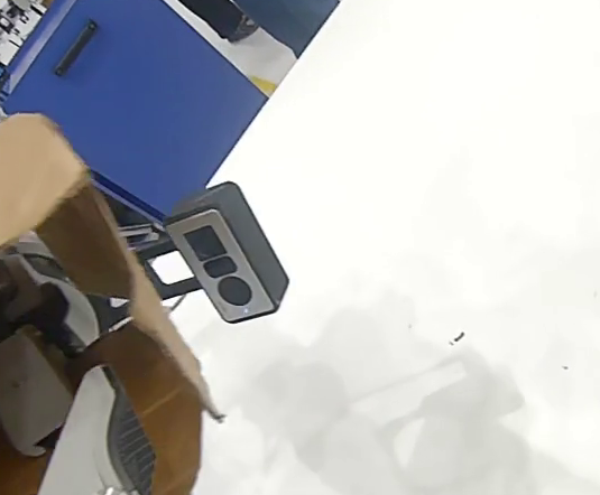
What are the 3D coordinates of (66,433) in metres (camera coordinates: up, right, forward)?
(-0.036, -0.045, 0.107)

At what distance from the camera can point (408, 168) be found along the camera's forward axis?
0.472 metres

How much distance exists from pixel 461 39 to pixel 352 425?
0.374 m

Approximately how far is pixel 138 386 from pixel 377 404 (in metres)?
0.221

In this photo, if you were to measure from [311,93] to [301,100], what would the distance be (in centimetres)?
1.5

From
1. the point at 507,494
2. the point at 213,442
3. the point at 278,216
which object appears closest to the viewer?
the point at 507,494

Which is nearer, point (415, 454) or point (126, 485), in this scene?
point (126, 485)

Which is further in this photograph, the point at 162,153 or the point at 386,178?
the point at 162,153

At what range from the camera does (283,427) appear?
40.5 centimetres

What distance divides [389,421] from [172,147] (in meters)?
1.225

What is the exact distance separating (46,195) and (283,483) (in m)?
0.314

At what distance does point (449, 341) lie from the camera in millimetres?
345

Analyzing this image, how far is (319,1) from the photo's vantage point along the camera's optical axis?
5.768 ft

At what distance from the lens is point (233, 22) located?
3025 mm

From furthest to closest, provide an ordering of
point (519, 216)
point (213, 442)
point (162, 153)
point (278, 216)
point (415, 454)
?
point (162, 153) → point (278, 216) → point (213, 442) → point (519, 216) → point (415, 454)

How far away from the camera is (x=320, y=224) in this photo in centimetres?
51.6

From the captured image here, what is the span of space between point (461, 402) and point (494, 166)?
0.615 feet

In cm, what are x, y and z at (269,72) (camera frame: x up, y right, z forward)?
(78.1, -10.9, 262.1)

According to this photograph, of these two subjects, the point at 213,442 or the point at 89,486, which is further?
the point at 213,442

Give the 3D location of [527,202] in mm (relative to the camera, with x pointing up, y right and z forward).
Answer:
(32, 159, 365)

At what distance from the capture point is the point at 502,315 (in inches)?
12.93

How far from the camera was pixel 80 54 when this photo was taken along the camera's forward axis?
4.282ft

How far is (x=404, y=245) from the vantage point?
1.388 ft
